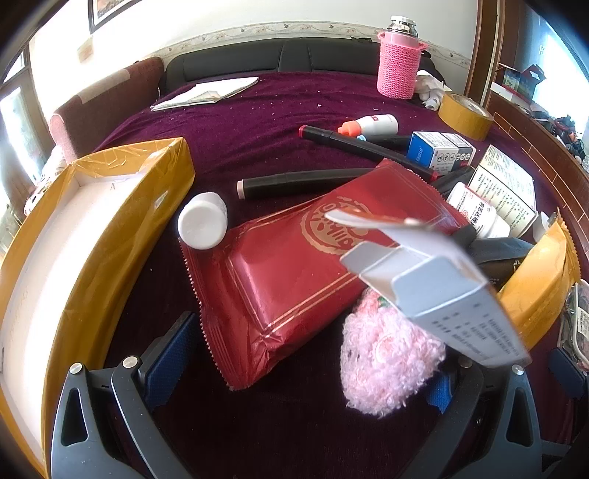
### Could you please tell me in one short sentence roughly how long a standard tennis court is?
A standard tennis court is about 23.8 metres long.

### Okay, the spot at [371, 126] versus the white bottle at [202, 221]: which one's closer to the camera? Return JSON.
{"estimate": "white bottle"}

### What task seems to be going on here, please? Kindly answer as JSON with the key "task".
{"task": "The gripper seems to be reaching towards a cluttered table, perhaps to pick up an item and sort or tidy it."}

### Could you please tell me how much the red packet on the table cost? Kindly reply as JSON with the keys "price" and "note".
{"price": null, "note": "I'm sorry, but the price can't be told from the photo."}

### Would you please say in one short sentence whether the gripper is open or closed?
The gripper is open.

